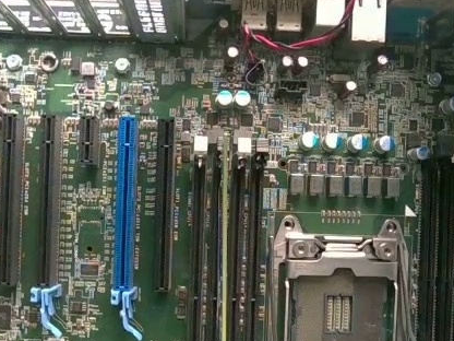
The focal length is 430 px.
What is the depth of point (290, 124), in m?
0.236
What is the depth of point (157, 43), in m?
0.235
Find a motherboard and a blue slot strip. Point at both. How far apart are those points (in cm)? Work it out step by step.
Motherboard: at (153, 208), depth ≈ 23.5 cm
Blue slot strip: at (123, 293), depth ≈ 21.9 cm
Offset in the image plane ≈ 4.5 cm
Depth offset = 23.5 - 21.9 = 1.6 cm
Total distance = √(offset in the image plane² + depth offset²) = √(4.5² + 1.6²) = 4.8 cm
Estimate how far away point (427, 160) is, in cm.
23.2
